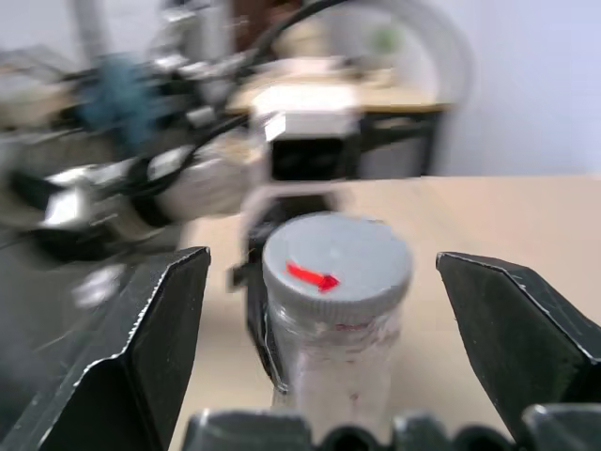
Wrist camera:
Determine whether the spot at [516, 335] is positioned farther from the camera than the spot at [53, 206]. No
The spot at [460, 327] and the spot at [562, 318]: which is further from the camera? The spot at [460, 327]
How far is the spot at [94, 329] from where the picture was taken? Around 6.1 centimeters
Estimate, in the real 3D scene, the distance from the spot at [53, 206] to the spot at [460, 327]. Around 30.9 centimeters
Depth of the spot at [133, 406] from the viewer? Around 6.1 centimeters
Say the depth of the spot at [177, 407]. Around 7.6 centimeters
